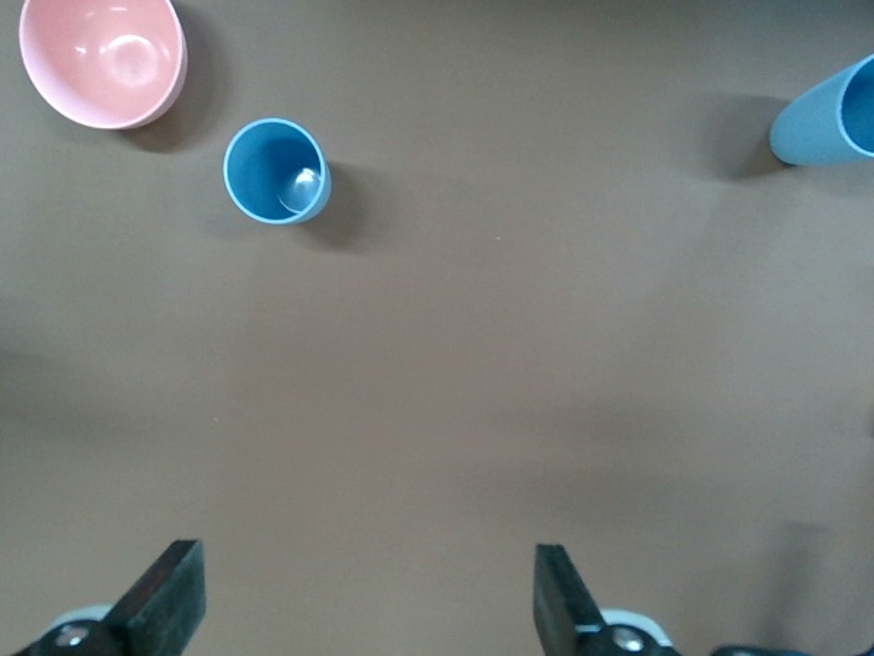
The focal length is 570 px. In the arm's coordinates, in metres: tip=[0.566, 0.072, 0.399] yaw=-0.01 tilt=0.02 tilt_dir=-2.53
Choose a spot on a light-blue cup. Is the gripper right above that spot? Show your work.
Light-blue cup: at (277, 174)
Where the gripper would land: (404, 359)
Error right in the image ≈ -0.116 m
Error up in the image ≈ 0.180 m
Image right, in the arm's axes = (cos(yaw), sin(yaw)) = (cos(-0.01), sin(-0.01)) = (1.000, -0.010)
Image up, in the arm's axes = (-sin(yaw), cos(yaw)) = (0.010, 1.000)
Move = error right * image right + error up * image up = -0.116 * (1.000, -0.010) + 0.180 * (0.010, 1.000) = (-0.114, 0.181) m
New position = tip + move = (0.566, 0.072) + (-0.114, 0.181) = (0.452, 0.253) m
Length of the move = sqrt((-0.114)^2 + 0.181^2) = 0.214 m
Lined up (within 0.02 m)? 0.214 >= 0.02, so no
